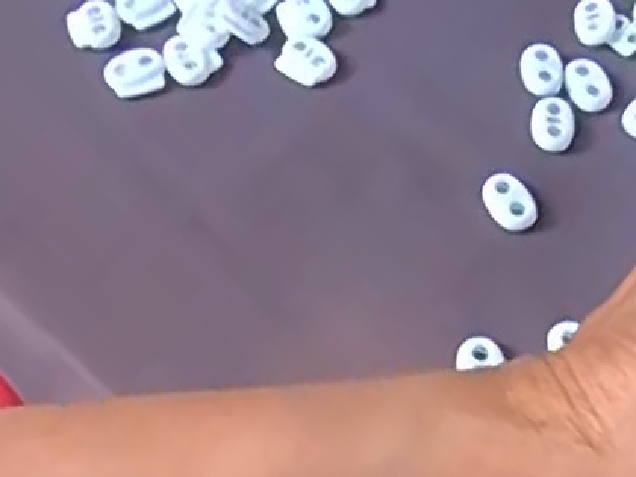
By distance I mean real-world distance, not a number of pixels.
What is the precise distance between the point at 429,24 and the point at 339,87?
4.7cm

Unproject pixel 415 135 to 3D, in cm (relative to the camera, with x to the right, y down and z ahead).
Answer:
(3.6, -3.8, 36.5)

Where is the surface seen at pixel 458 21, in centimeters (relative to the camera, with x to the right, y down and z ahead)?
(5.5, -8.5, 39.3)

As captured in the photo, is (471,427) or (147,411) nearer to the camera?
(471,427)

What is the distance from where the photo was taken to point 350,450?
23.7 centimetres

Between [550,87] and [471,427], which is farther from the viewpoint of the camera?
[550,87]

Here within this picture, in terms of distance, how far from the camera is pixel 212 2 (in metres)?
0.396

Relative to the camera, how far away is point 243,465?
9.42 inches

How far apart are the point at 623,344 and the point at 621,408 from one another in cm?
1.5

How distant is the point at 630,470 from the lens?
220 mm

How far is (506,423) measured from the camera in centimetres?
22.8

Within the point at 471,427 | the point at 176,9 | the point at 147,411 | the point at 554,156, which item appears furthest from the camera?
the point at 176,9

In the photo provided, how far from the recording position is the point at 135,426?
249mm

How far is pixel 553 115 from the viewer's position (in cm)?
36.3

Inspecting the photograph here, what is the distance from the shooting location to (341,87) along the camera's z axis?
377 mm

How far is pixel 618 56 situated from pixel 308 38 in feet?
0.390

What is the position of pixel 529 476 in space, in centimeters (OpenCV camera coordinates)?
(4.8, 5.4, 22.5)

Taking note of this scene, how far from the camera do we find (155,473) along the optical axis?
0.780 feet

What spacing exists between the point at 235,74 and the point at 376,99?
0.055 meters

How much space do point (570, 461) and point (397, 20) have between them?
22.2 cm

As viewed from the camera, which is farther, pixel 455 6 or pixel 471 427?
pixel 455 6

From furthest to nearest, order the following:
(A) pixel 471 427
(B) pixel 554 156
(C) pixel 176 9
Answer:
(C) pixel 176 9 → (B) pixel 554 156 → (A) pixel 471 427

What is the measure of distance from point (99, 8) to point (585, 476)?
26.8 centimetres
